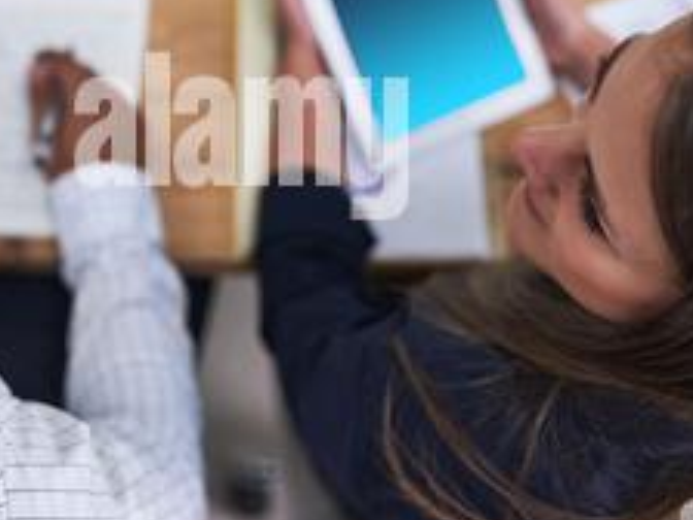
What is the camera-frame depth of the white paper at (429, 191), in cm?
94.2
